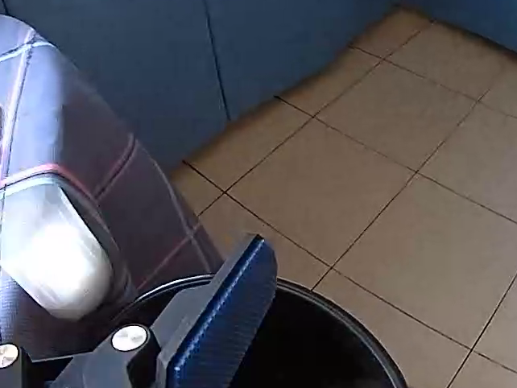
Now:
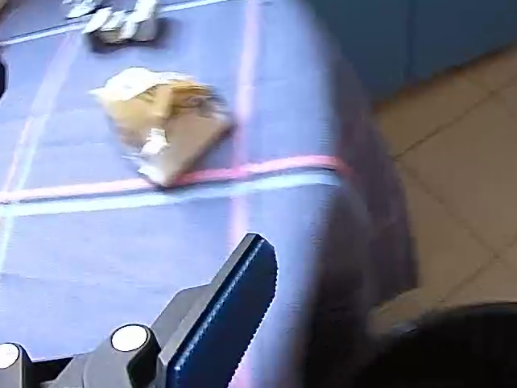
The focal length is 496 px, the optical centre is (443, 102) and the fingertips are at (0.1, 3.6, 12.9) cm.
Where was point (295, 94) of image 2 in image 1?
[39, 121]
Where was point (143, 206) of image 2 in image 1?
out of view
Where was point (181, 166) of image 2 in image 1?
out of view
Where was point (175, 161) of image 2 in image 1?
out of view
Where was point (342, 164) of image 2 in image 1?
[62, 168]
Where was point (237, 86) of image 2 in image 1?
[5, 123]
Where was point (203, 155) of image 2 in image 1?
out of view
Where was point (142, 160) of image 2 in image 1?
out of view
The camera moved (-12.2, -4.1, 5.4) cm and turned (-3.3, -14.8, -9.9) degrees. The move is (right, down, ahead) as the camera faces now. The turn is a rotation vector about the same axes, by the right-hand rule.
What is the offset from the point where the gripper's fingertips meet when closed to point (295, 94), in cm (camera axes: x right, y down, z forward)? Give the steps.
In image 1: (39, 121)
Lens distortion: too large to triangulate
Estimated depth: about 27.4 cm
Right of the camera: about -8.4 cm
Down from the camera: about -0.5 cm
From the fingertips = (right, down, depth) - fingertips = (-8.4, -0.5, 27.4) - (0.1, 3.6, 12.9) = (-8.5, -4.1, 14.5) cm
If I closed now, would that point be between the fingertips? no
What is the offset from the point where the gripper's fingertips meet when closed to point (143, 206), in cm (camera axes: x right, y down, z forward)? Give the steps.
In image 1: out of view, so can't triangulate
Estimated depth: about 21.5 cm
Right of the camera: about -15.3 cm
Down from the camera: about 5.3 cm
From the fingertips = (right, down, depth) - fingertips = (-15.3, 5.3, 21.5) - (0.1, 3.6, 12.9) = (-15.4, 1.7, 8.6) cm
If I closed now, would that point be between the fingertips? no
